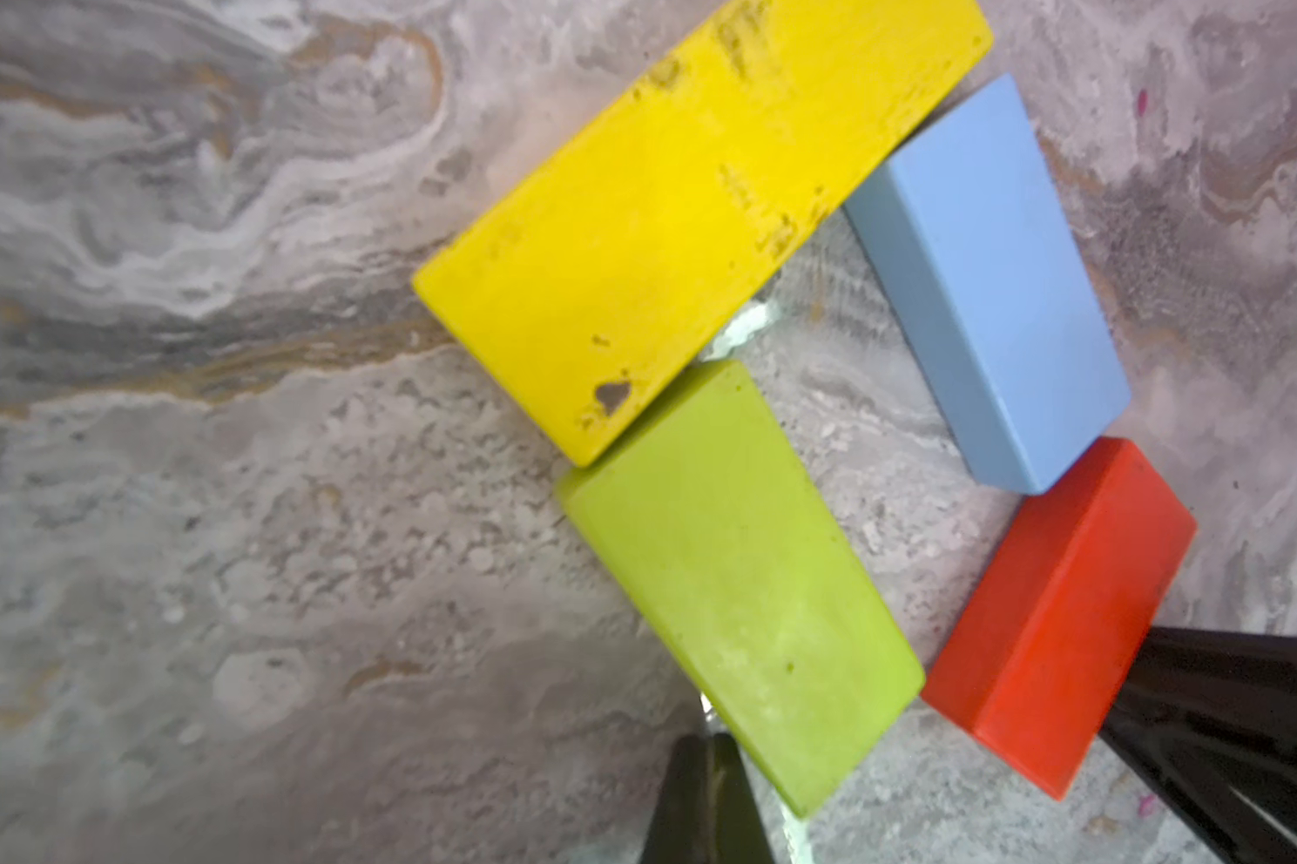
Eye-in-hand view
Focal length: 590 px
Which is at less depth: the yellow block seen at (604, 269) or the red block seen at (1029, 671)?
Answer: the yellow block
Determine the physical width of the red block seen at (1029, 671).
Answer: 1.3 in
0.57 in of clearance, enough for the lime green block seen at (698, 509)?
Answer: no
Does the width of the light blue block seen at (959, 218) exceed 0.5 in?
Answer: yes
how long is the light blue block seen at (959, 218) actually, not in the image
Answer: 2.3 in
